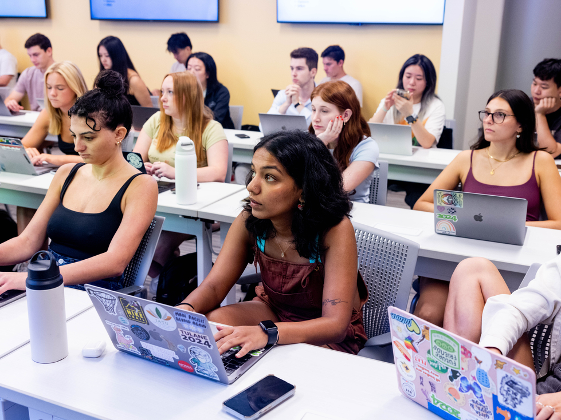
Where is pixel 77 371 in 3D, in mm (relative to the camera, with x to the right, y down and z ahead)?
(-416, 331, 1072)

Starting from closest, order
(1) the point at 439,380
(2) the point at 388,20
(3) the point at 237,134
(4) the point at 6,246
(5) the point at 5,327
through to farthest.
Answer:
(1) the point at 439,380 → (5) the point at 5,327 → (4) the point at 6,246 → (3) the point at 237,134 → (2) the point at 388,20

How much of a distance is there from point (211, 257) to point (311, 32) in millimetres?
3671

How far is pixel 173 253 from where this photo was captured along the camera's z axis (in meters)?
2.57

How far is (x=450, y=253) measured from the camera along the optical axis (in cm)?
177

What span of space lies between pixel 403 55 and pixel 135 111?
2.64m

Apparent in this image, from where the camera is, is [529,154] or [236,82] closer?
[529,154]

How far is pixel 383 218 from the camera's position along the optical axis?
215 centimetres

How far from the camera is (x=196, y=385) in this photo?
1.03 meters

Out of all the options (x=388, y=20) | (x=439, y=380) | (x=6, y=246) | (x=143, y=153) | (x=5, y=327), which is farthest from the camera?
(x=388, y=20)

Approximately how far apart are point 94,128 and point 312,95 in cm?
115

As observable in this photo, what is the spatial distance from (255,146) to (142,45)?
514cm

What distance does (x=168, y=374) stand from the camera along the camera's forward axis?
1.07 metres

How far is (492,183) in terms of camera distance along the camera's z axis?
7.52 ft

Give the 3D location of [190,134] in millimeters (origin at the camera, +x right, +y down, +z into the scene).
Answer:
(-485, -407, 2816)

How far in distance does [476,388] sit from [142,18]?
5922 millimetres

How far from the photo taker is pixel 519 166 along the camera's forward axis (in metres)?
2.26

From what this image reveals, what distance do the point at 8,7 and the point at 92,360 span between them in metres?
6.86

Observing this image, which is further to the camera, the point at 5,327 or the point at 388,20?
the point at 388,20

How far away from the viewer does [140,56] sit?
610 cm

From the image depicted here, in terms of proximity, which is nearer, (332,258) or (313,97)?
(332,258)

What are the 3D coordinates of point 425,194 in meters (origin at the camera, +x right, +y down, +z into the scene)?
(0.68, -0.07, 2.42)

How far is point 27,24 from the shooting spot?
657 cm
